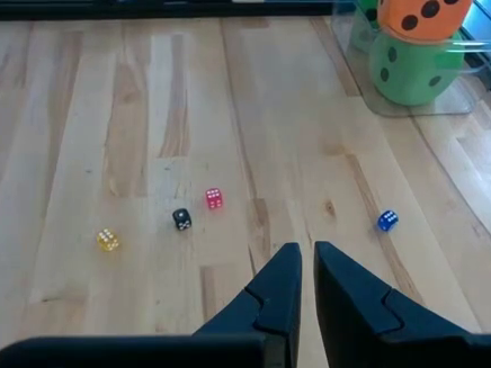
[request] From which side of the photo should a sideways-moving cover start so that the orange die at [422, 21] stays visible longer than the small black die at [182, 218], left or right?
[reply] Left.
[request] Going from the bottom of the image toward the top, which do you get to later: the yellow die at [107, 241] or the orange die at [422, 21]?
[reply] The orange die.
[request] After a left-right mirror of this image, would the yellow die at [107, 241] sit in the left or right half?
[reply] Right.
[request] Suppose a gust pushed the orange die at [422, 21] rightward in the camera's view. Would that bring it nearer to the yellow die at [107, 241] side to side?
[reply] No.
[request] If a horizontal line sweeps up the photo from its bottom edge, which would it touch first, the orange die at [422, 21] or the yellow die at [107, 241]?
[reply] The yellow die.
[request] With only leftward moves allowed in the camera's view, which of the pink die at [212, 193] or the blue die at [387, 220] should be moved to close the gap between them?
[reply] The blue die.
